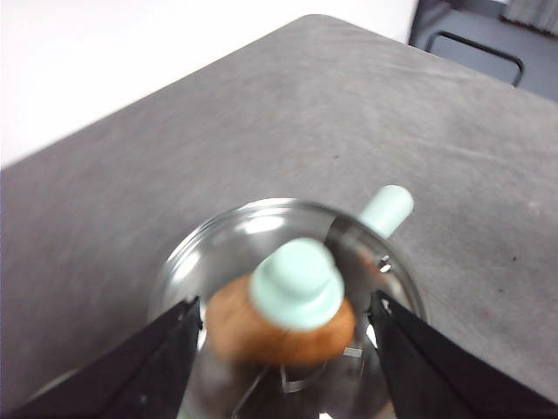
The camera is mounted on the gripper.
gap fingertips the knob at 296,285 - 7.5 centimetres.
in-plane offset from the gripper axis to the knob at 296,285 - Right 0.5 centimetres; down 3.3 centimetres.
